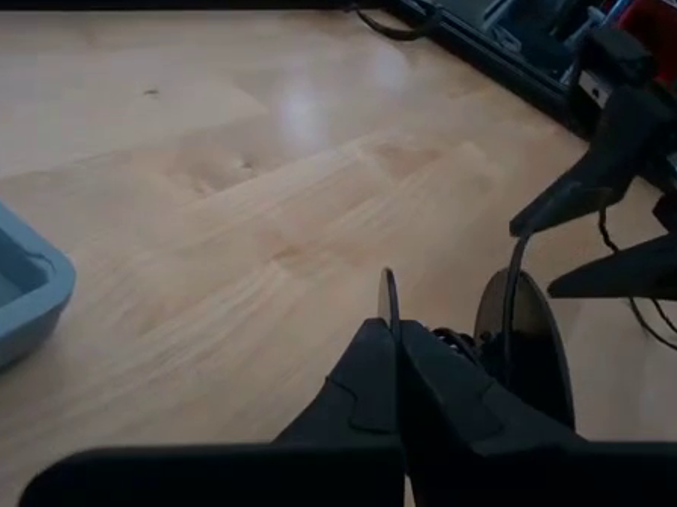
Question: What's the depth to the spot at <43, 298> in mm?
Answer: 135 mm

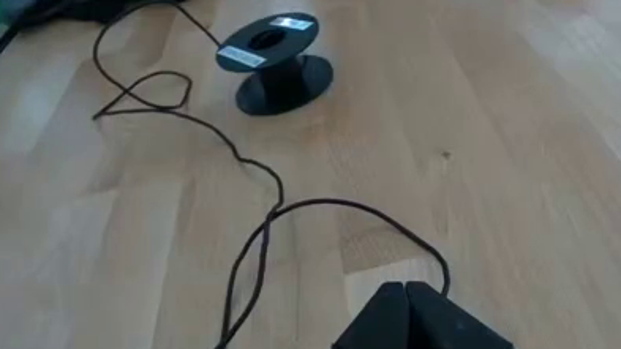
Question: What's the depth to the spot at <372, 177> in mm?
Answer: 261 mm

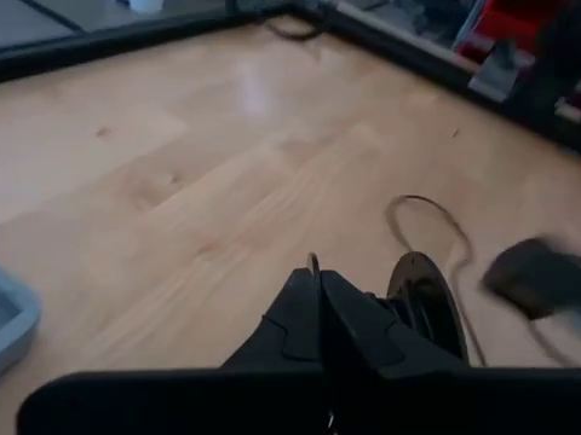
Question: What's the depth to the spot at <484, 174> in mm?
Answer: 396 mm

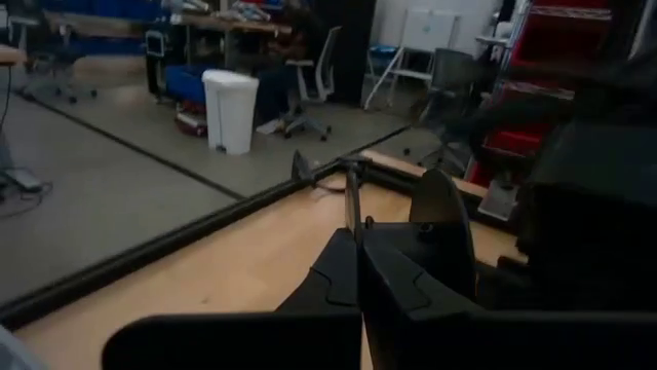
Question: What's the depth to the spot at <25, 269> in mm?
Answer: 1429 mm

